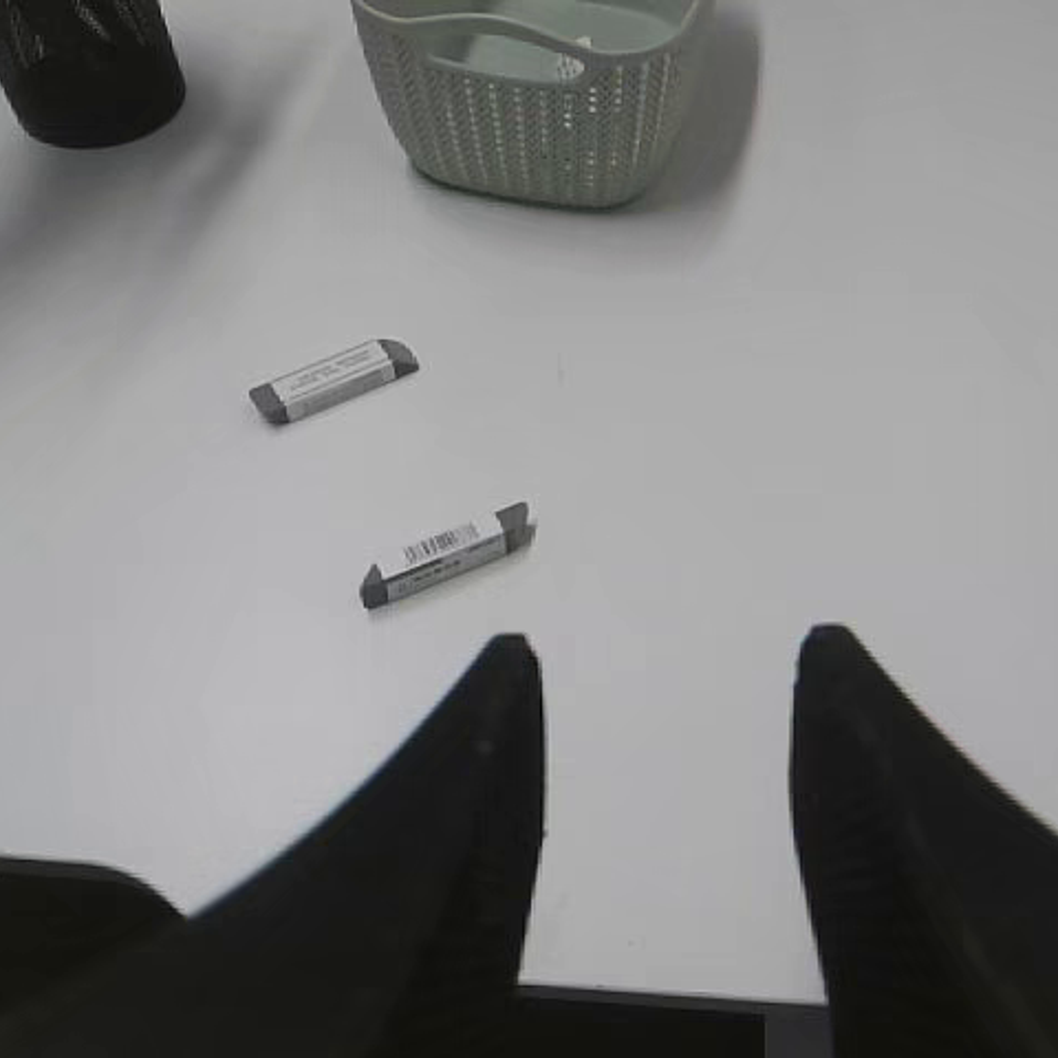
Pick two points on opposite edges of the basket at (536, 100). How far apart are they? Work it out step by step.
Physical size ≈ 13.4 cm
Edge pixels: (382, 103), (688, 103)
Size in pixels = 688 - 382 = 306 px
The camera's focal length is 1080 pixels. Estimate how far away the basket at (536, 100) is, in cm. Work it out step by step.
Depth = focal length · physical size / size in pixels = 1080 · 13.4 / 306 = 47.3 cm
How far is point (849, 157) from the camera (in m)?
0.551
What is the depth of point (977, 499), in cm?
42.5
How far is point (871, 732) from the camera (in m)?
0.094
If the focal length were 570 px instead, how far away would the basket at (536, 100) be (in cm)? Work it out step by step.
Depth = focal length · physical size / size in pixels = 570 · 13.4 / 306 = 25.0 cm
